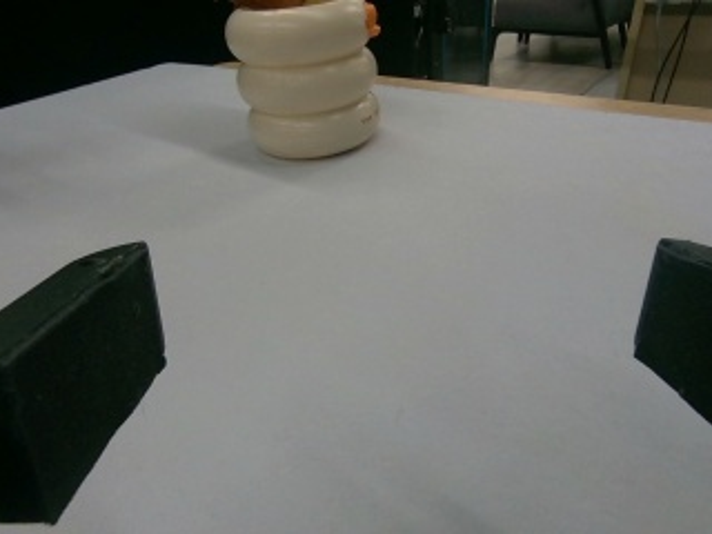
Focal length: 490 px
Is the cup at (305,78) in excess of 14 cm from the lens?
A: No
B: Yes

B

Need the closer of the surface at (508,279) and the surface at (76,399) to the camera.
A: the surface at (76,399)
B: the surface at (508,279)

A

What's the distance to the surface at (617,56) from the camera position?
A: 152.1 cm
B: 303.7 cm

B

